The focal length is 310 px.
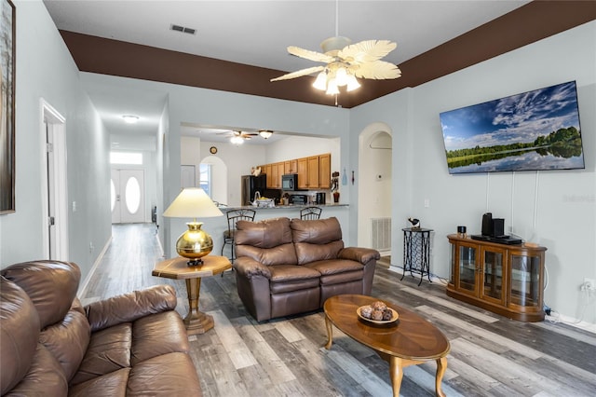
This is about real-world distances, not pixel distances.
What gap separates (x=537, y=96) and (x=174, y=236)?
4.80 meters

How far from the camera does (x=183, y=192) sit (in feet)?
9.87

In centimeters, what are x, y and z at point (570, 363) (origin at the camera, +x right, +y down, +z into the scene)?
(209, 127, 242)

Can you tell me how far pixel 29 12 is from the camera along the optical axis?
7.54 feet

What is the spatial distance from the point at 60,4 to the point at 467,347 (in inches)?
212

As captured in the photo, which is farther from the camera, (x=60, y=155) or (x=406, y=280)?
(x=406, y=280)

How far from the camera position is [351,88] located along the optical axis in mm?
2875

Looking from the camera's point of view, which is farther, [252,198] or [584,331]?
[252,198]

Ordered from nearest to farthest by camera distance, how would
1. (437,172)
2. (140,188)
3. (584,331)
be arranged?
(584,331) < (437,172) < (140,188)

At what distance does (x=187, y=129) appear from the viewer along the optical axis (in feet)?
24.4

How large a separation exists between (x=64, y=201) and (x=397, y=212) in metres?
4.44

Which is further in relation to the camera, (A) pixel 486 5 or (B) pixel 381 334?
(A) pixel 486 5

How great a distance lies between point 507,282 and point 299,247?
89.1 inches

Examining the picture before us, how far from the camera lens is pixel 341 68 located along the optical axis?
2.64 meters

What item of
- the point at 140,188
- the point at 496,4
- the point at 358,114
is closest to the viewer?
the point at 496,4

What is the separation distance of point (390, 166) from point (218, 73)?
3617mm

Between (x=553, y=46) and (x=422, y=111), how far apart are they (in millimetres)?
1694

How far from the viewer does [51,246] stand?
10.6 ft

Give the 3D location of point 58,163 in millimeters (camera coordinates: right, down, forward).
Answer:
(-2501, -364, 3285)

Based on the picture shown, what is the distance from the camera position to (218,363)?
2.45 m

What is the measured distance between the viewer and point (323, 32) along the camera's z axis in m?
4.12

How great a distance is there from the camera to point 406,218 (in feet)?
16.3

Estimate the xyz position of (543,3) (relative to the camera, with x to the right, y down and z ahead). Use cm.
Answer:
(259, -206, 332)
